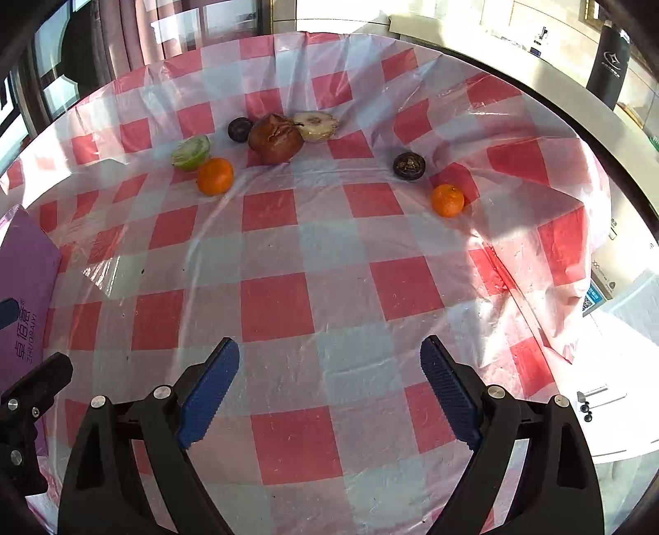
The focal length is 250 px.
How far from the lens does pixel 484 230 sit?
229 millimetres

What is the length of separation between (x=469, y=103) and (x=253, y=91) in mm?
291

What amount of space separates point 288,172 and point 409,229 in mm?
158

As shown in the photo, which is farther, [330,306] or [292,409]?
[330,306]

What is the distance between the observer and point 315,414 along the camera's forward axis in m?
0.16

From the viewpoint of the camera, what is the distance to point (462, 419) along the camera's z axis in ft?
0.22

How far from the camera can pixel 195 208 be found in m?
0.26

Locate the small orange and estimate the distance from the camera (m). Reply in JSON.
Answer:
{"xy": [448, 201], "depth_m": 0.246}

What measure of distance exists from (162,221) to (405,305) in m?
0.27

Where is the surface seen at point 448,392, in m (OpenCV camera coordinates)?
(0.044, 0.044, 0.080)

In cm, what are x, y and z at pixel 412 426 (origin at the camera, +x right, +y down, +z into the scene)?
(5.9, 11.1, 15.4)

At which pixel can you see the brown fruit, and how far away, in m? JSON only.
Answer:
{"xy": [276, 139], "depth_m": 0.254}

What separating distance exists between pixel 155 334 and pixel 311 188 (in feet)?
0.72

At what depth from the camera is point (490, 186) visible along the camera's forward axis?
0.21 metres

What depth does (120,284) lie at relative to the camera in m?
0.20

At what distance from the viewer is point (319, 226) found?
0.806ft

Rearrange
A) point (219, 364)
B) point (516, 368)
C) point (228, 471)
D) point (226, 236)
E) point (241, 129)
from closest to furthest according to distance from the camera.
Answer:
point (219, 364), point (228, 471), point (516, 368), point (226, 236), point (241, 129)

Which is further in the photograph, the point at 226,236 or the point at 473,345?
the point at 226,236

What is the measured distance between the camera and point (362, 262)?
0.23 metres

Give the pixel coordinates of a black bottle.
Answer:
[610,66]
